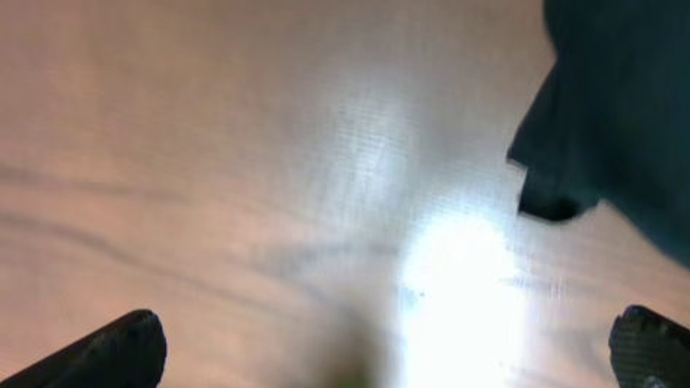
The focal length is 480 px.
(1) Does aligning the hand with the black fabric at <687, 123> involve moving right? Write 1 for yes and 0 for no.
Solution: 1
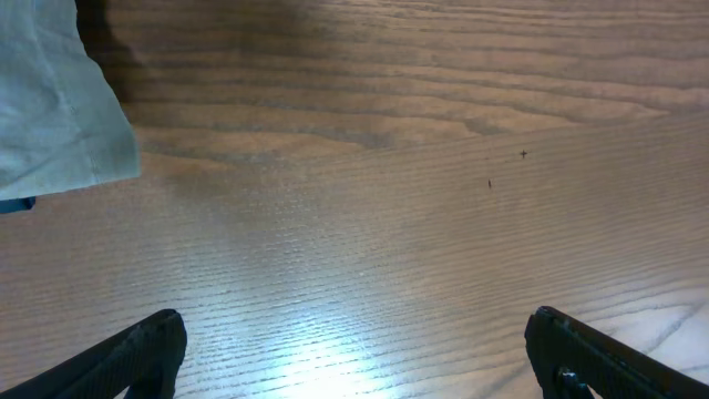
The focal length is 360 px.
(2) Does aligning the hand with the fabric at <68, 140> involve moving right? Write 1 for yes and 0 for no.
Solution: 0
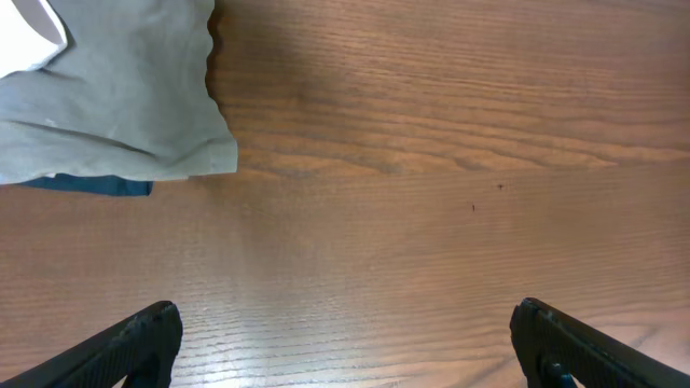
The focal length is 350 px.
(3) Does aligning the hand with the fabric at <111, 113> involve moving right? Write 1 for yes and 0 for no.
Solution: 0
